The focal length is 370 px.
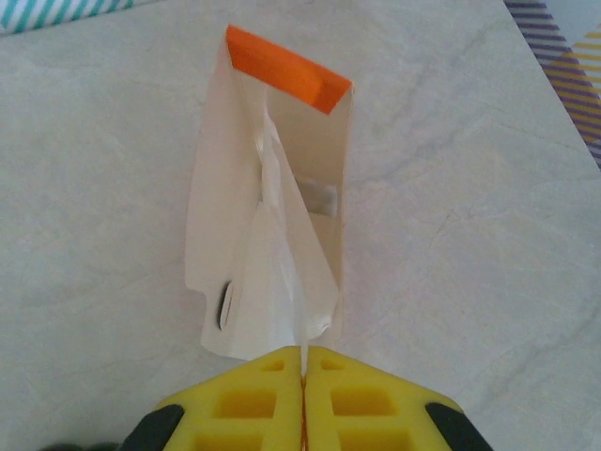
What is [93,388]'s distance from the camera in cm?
21.5

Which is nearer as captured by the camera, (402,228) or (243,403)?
(243,403)

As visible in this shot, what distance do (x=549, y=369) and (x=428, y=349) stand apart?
0.091m

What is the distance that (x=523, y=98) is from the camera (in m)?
0.304

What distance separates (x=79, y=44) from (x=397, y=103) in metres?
0.237

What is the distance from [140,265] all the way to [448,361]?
0.213m

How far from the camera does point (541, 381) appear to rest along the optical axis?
0.253 meters

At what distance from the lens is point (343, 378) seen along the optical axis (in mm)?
73

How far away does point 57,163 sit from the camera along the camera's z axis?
0.240 metres

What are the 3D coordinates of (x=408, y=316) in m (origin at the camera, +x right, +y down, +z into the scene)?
(0.077, 0.061, 0.250)

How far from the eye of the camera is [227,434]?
5.8 centimetres

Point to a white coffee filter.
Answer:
(282, 273)

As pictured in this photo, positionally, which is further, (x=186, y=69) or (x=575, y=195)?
(x=575, y=195)

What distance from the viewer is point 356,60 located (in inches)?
11.38

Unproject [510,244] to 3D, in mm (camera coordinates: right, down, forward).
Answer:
(160, 13, 273)

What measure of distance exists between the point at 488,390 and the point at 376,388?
0.739ft

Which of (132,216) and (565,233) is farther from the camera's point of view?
(565,233)

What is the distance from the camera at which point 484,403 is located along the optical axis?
24.4 centimetres
